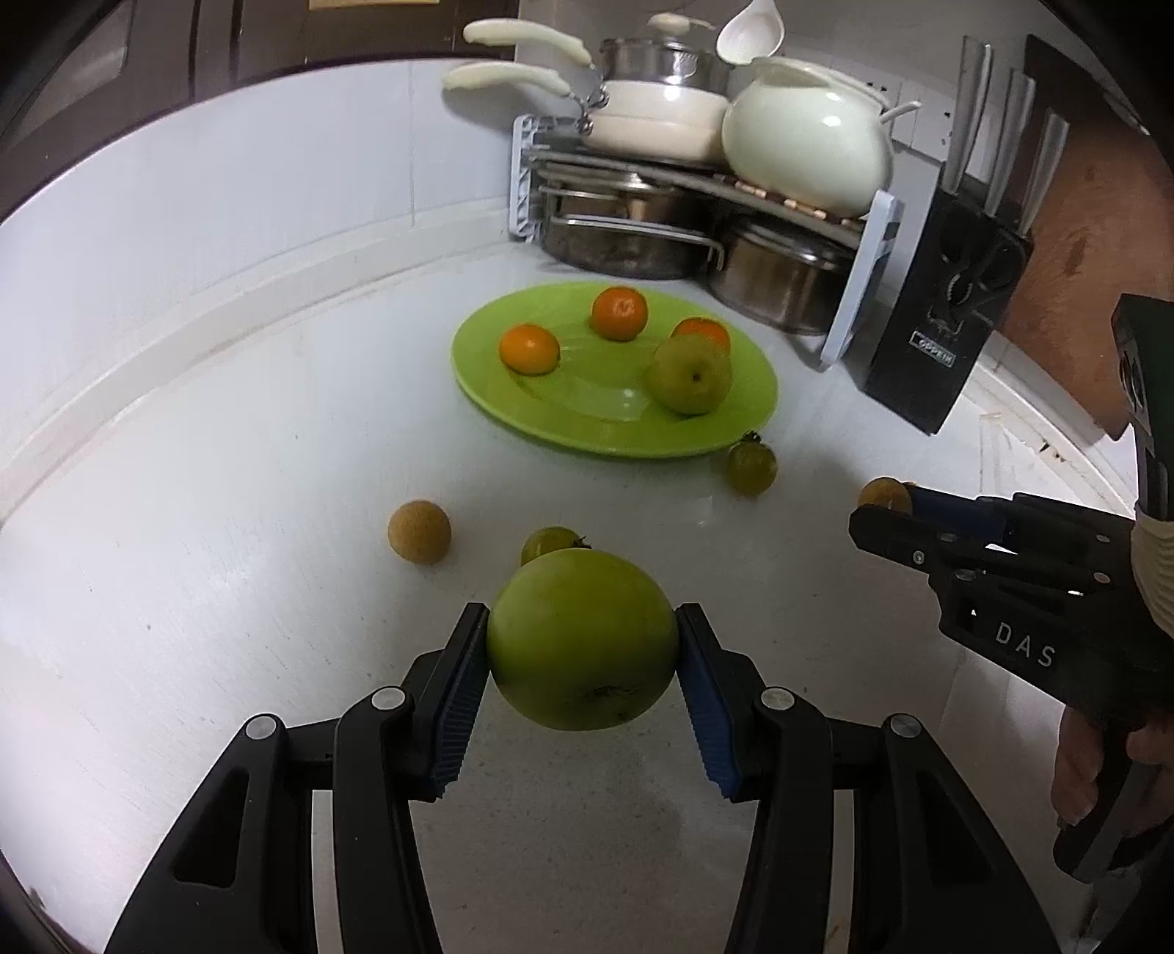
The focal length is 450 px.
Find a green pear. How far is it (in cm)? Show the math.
Location: (690, 376)
Endpoints: (653, 355), (728, 392)
Size in the image = √((728 − 653)² + (392 − 355)²) = 84 px
True size ≈ 4.8 cm
Depth = focal length × true size ÷ size in the image = 450 × 4.8 ÷ 84 = 25.7 cm
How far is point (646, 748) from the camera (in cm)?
14.7
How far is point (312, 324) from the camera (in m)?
0.338
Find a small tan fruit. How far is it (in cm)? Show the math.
Location: (417, 528)
Endpoints: (419, 500), (419, 563)
Size in the image = 563 − 500 = 63 px
True size ≈ 2.7 cm
Depth = focal length × true size ÷ size in the image = 450 × 2.7 ÷ 63 = 19.3 cm
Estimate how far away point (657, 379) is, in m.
0.251
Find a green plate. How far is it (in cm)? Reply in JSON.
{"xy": [593, 405], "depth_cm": 26.6}
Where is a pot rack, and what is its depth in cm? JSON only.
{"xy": [540, 137], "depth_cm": 39.9}
